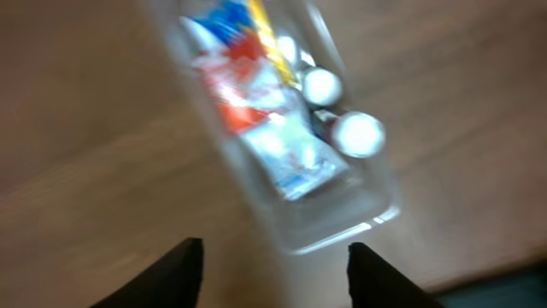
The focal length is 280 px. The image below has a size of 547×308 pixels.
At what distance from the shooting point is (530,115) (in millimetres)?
322

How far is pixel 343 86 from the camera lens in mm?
334

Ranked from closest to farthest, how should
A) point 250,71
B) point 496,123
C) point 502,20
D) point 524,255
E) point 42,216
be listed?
point 250,71
point 502,20
point 496,123
point 524,255
point 42,216

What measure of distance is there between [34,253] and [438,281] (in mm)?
603

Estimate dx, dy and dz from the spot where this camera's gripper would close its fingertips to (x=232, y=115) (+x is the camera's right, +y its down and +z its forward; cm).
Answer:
(-4.3, -7.4, 18.9)

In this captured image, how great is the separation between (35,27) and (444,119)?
1.717 ft

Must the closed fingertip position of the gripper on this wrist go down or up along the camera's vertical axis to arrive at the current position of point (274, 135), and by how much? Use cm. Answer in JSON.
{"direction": "up", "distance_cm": 5.5}

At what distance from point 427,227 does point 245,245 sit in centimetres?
24.7

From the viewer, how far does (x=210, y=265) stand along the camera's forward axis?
0.405 m

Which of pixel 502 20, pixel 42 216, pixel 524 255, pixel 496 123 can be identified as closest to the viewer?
pixel 502 20

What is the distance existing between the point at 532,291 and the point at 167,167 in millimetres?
506

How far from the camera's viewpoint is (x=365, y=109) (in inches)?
13.28

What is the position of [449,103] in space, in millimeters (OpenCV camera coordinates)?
(208, -62, 327)

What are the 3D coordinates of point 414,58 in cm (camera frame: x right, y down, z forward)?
(16.2, -11.2, 32.0)

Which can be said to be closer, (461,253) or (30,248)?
(461,253)

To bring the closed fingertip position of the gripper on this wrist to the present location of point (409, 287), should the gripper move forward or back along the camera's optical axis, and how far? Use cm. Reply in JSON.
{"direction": "back", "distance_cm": 3.2}

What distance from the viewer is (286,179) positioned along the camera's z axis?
317 mm

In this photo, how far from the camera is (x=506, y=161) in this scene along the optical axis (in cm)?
33.6

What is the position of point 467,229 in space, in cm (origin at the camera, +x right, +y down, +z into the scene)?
(25.3, 9.8, 35.9)

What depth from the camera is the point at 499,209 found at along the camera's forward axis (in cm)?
35.0

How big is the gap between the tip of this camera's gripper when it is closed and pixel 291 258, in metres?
0.317

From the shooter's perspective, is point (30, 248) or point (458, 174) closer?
point (458, 174)

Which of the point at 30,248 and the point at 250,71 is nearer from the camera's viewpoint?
the point at 250,71

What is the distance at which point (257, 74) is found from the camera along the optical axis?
273mm

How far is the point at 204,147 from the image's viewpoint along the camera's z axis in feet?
1.201

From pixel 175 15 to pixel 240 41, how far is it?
12.2cm

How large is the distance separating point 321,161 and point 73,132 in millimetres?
337
